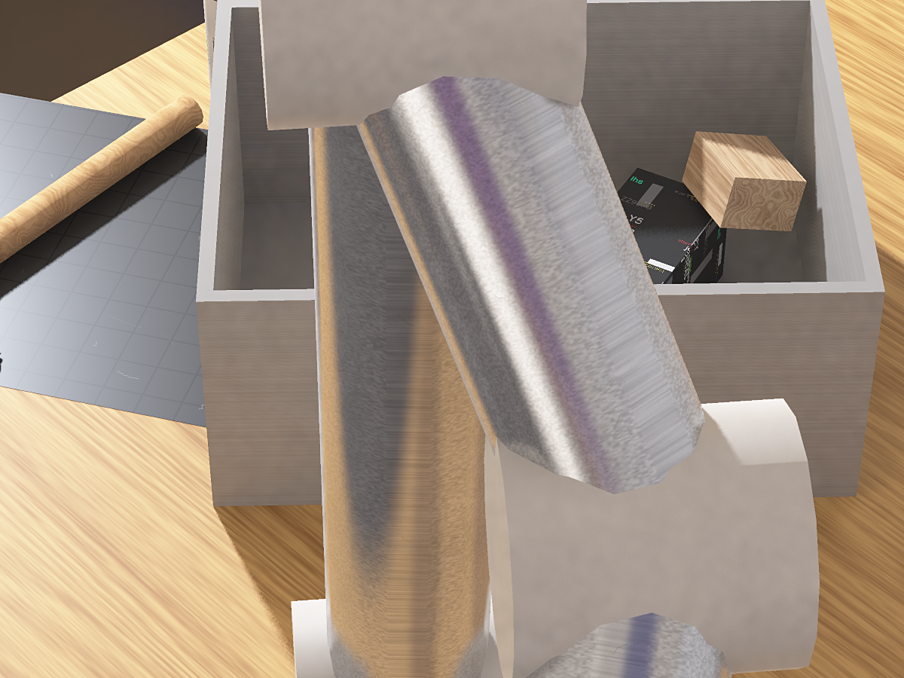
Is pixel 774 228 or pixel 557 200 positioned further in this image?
pixel 774 228

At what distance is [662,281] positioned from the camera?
5.771 ft

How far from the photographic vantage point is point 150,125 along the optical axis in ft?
6.40

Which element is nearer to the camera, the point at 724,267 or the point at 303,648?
the point at 303,648

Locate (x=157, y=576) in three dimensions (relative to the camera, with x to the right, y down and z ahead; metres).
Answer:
(-0.178, 0.144, 1.667)

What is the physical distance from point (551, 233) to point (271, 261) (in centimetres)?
91.2

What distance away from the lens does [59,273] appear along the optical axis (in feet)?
6.14

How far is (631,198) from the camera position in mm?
1820

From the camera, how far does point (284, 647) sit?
1.62 m

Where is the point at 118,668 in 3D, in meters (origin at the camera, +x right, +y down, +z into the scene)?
(-0.195, 0.193, 1.613)

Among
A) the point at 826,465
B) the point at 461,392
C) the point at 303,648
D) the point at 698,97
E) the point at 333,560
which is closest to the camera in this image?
the point at 461,392

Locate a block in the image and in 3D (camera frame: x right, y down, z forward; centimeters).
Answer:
(743, 181), at (18.7, -10.1, 176.4)

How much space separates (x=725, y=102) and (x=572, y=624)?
3.027ft

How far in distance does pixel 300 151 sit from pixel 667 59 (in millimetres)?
259

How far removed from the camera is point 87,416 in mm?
1769

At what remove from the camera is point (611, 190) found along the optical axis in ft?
3.28

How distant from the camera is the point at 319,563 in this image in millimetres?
1675

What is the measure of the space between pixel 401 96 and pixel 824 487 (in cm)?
80.2
